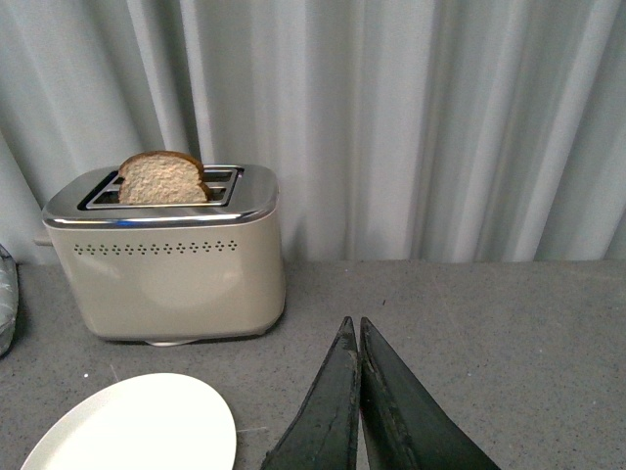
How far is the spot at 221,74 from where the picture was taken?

53.4cm.

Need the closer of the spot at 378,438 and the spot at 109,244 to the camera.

The spot at 378,438.

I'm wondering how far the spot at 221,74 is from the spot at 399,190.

30.3cm.

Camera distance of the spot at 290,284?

59.0cm.

